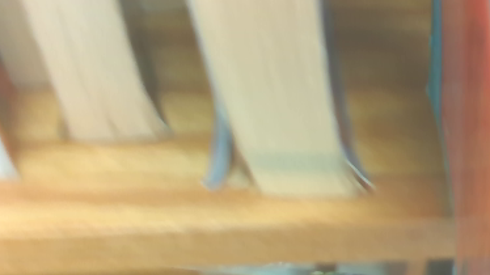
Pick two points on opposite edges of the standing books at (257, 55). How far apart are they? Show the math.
Real size ≈ 2.9 cm
Edges: (206, 66), (327, 42)
Size in pixels = √((327 − 206)² + (66 − 42)²) = 123 px
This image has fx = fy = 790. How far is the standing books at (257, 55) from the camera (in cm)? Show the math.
Depth = focal length × real size / size in pixels = 790 × 2.9 / 123 = 18.6 cm
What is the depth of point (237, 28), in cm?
17.8
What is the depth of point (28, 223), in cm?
19.8
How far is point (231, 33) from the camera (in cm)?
17.9
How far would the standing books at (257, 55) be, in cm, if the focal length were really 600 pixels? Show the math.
Depth = focal length × real size / size in pixels = 600 × 2.9 / 123 = 14.1 cm
